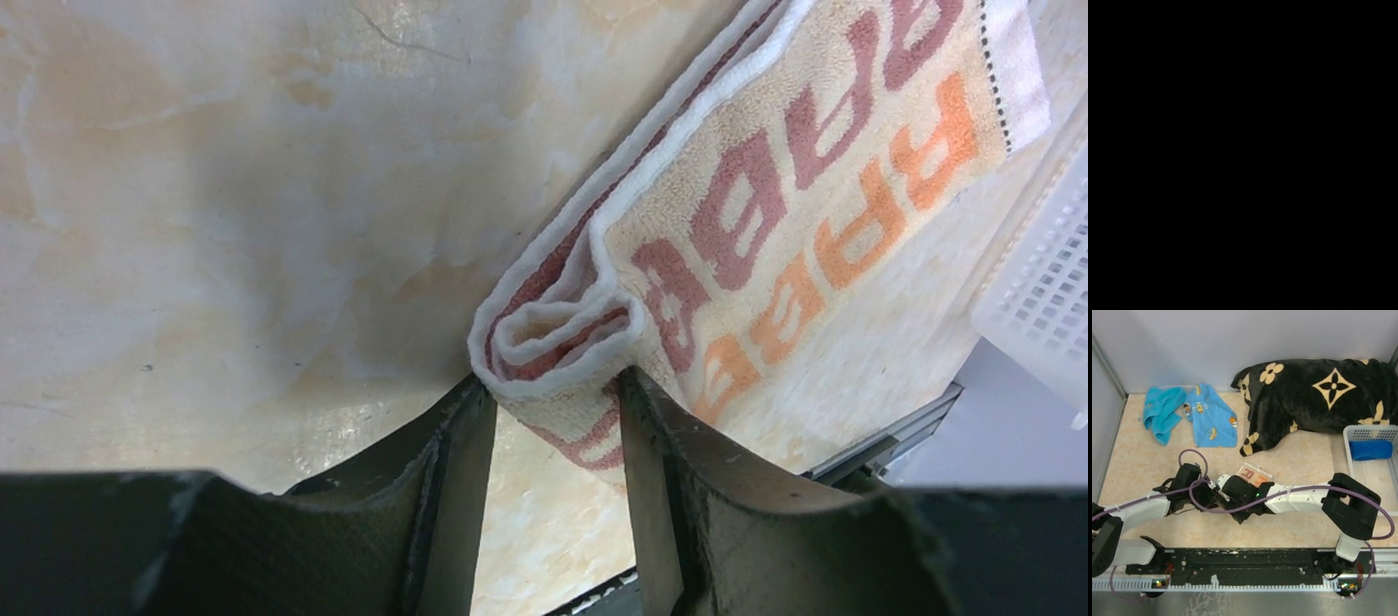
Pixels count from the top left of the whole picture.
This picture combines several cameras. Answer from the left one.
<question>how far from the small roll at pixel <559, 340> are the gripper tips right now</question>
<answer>21 millimeters</answer>
